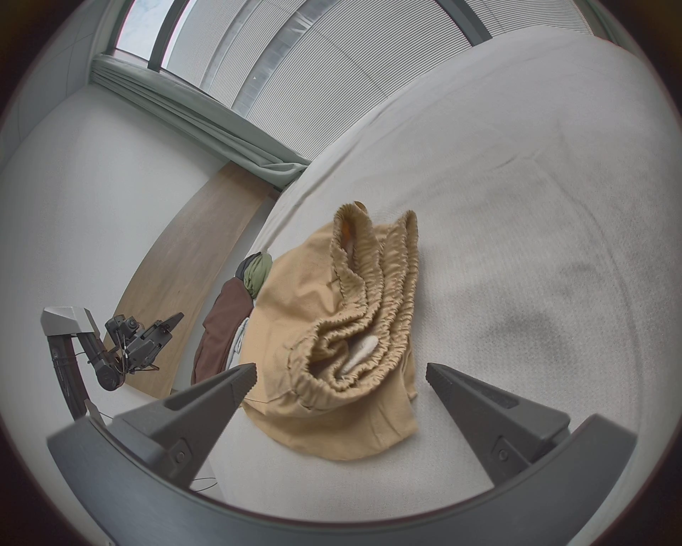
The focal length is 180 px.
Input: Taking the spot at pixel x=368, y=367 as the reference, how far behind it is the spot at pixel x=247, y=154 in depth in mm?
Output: 908 mm.
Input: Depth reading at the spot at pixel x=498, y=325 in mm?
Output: 74 mm.
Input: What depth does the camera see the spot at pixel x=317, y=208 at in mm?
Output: 407 mm.
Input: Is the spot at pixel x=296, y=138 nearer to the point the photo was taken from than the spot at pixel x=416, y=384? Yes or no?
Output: No.
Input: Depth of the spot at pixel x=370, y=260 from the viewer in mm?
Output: 137 mm.
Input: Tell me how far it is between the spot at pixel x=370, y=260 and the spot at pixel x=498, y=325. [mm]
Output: 93 mm.
